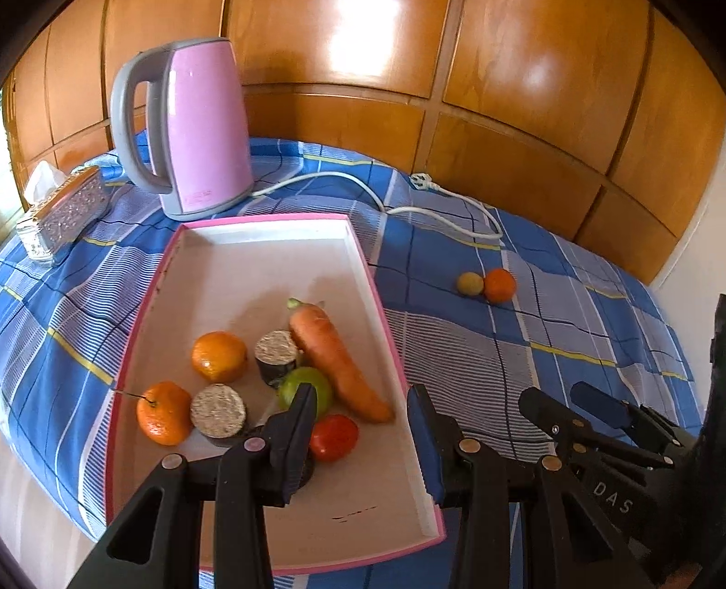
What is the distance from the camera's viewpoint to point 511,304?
0.288 metres

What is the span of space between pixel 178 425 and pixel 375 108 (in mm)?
487

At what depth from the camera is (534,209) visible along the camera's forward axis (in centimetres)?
46.7

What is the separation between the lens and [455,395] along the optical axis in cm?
19.5

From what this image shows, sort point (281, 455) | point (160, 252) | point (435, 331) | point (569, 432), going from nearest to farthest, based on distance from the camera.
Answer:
point (281, 455) → point (569, 432) → point (435, 331) → point (160, 252)

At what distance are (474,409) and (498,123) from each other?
0.449m

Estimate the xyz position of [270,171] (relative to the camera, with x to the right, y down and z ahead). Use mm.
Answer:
(-152, -207, 423)

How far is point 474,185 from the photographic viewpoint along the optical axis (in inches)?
18.22

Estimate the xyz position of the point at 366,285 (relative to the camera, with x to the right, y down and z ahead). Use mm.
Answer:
(3, -7, 227)

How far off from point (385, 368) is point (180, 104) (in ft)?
1.110

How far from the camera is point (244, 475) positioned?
0.057 m

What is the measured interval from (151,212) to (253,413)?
35.5 centimetres

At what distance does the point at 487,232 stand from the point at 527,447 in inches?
11.47

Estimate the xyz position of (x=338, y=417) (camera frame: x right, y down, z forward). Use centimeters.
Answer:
(-1.4, 6.9, 14.8)

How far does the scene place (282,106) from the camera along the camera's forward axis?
401mm

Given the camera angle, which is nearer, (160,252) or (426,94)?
(160,252)

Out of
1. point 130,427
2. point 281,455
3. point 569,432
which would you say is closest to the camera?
point 281,455

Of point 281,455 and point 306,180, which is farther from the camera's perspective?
point 306,180

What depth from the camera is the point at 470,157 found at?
0.429m

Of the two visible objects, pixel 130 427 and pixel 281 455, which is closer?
pixel 281 455

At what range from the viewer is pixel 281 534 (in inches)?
4.24

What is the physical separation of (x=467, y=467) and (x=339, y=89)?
0.506 metres

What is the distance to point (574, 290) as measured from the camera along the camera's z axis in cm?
32.9
